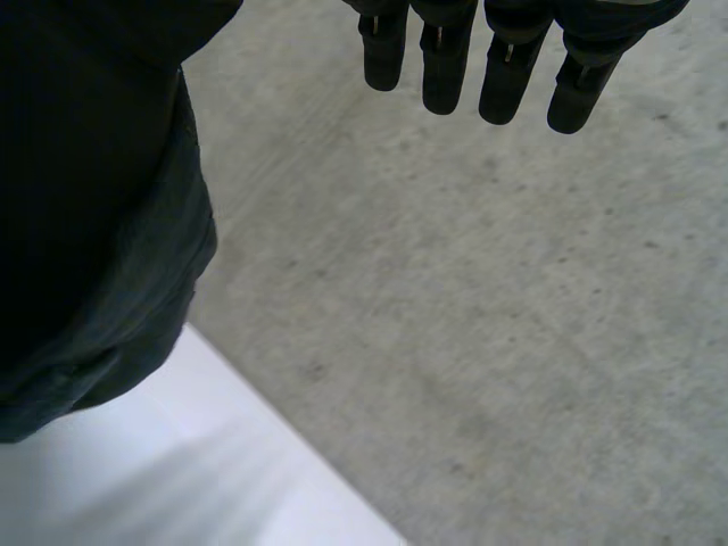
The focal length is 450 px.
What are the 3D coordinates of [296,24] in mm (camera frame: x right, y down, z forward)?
(-83, -319, 579)

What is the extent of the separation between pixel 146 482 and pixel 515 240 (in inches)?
17.15

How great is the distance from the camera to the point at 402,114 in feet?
1.812

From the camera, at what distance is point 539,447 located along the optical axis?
0.510m

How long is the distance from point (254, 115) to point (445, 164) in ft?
0.841

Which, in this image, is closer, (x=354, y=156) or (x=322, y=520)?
(x=322, y=520)

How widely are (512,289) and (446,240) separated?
9.5 cm

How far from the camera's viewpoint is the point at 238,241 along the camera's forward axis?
58.2 centimetres

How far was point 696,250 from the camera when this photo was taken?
0.490m

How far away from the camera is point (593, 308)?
0.506 meters

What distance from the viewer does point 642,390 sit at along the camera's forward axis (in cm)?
49.5

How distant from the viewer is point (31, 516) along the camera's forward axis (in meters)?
0.245

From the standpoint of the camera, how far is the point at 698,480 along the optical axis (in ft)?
1.580

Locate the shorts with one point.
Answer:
[104,296]

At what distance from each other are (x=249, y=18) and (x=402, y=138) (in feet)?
0.870

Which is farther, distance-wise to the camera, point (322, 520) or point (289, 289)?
point (289, 289)

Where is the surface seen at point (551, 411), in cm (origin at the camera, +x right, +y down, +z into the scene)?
(21.9, 16.2, 51.0)
